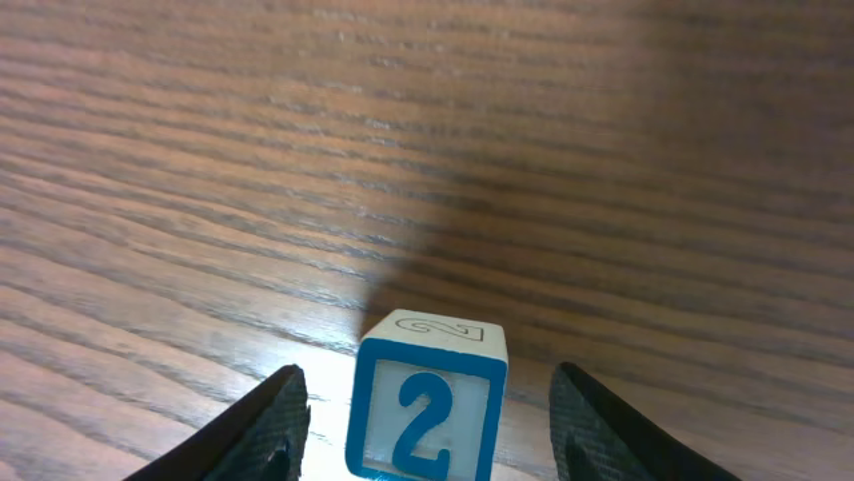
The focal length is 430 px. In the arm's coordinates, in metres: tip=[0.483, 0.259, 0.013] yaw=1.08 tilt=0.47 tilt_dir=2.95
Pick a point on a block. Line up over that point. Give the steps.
Block: pixel (431, 360)
Where the gripper would land: (422, 397)
Gap right in the picture ≈ 0.004 m
Gap up in the picture ≈ 0.011 m
Picture right, in the arm's axes = (cos(yaw), sin(yaw)) = (cos(1.08), sin(1.08)) = (0.471, 0.882)
Picture up, in the arm's axes = (-sin(yaw), cos(yaw)) = (-0.882, 0.471)
Move = gap right × picture right + gap up × picture up = 0.004 × (0.471, 0.882) + 0.011 × (-0.882, 0.471) = (-0.008, 0.009) m
Target = tip + move = (0.483, 0.259) + (-0.008, 0.009) = (0.475, 0.268) m
Distance to move = √((-0.008)² + 0.009²) = 0.012 m
Lined up before moving (within 0.02 m)? 0.012 < 0.02, so yes
